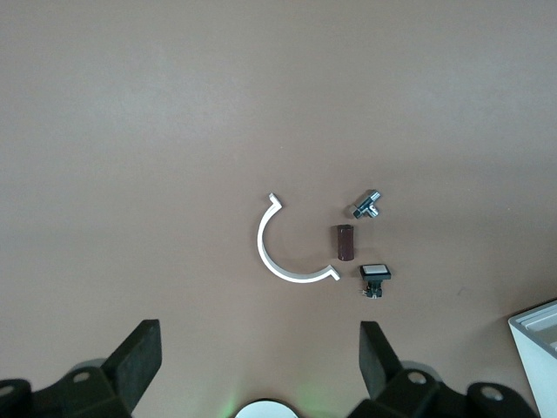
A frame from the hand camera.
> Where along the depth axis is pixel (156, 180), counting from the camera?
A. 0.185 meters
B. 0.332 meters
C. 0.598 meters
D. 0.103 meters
C
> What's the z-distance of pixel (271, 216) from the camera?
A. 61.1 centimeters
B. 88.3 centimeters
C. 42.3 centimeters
A
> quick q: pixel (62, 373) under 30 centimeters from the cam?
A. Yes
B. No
B
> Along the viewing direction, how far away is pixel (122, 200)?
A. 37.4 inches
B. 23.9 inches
B
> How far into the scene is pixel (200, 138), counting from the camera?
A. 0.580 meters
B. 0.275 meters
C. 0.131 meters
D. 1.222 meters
A
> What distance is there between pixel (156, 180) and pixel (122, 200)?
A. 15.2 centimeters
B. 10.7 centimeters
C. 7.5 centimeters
C
